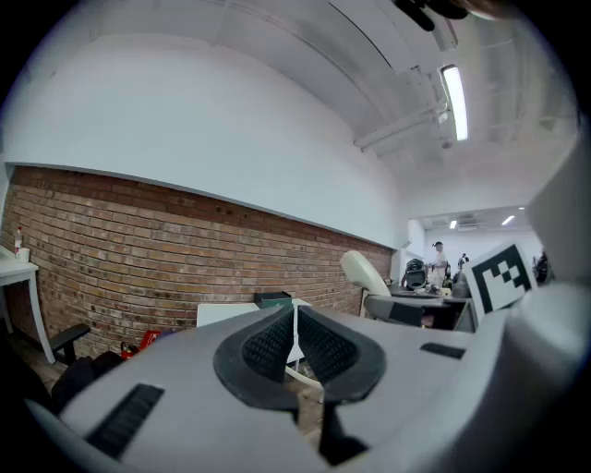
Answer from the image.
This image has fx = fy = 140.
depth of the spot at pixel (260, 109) 0.889 meters
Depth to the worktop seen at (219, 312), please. 0.713 meters
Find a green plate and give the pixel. No green plate in view, so I can't say.
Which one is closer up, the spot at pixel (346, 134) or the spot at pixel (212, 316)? The spot at pixel (212, 316)
